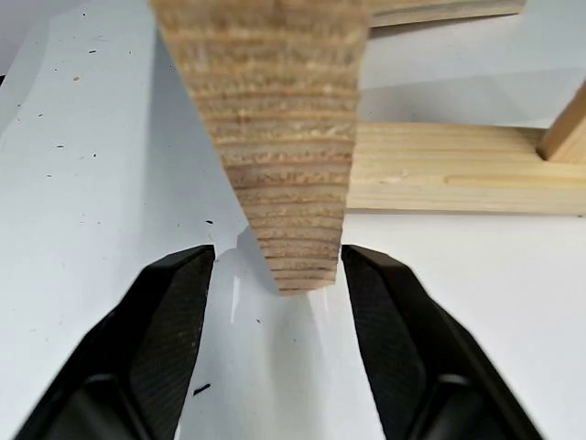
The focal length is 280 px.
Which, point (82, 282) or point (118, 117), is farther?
point (118, 117)

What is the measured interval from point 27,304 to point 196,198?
8.7 centimetres

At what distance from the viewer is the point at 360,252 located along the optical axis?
88 millimetres

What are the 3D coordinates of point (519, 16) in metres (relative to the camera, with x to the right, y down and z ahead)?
(0.193, -0.181, 0.223)

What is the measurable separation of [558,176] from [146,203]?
0.185 m

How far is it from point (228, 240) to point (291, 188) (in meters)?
0.071

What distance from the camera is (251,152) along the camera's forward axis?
0.062 metres

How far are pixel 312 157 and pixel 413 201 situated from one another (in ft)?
0.247

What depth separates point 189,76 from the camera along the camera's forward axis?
50 mm

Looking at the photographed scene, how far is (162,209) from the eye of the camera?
14.3cm

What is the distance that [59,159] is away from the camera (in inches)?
6.35

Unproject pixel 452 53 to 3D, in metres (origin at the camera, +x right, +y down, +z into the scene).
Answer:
(0.119, -0.130, 0.197)

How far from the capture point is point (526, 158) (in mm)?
114

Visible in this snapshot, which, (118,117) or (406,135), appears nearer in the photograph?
(406,135)

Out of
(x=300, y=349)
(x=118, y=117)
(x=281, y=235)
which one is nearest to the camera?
(x=281, y=235)

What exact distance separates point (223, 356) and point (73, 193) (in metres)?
0.120

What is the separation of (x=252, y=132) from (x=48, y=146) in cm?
17.8

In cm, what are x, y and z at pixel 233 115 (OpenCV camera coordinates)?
(-1.0, -2.4, 5.6)

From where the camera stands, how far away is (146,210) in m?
0.143

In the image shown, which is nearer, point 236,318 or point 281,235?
point 281,235

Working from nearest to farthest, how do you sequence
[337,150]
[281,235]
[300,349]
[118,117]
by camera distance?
[337,150] < [281,235] < [300,349] < [118,117]

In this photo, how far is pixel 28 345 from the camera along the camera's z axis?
112 millimetres

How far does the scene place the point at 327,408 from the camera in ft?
0.329
